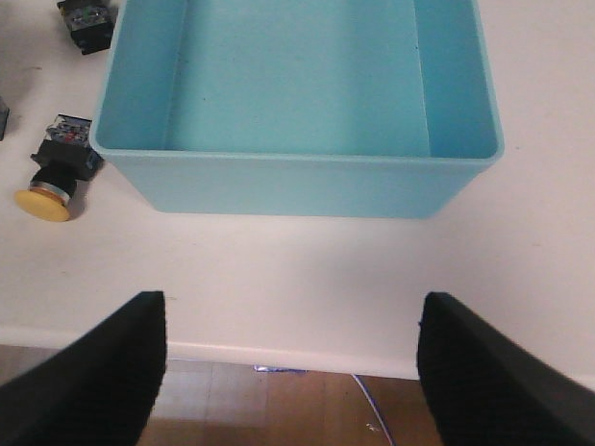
Is pixel column 341, row 409 more distant from the camera than 55 inches? (Y/N)
N
Compared with pixel column 332, row 164, is pixel column 291, row 311 closer to the camera? (Y/N)
N
Pixel column 373, row 73 farther than pixel column 77, row 268 by, in inches?
2.9
Estimate the distance from the camera to pixel column 86, row 231. (in inches)
14.0
Under 30 inches from the camera, pixel column 341, row 174? (Y/N)
Y
If I drew a straight line from pixel column 341, row 174 to pixel column 373, row 73, how long would it be, in inches?
6.7
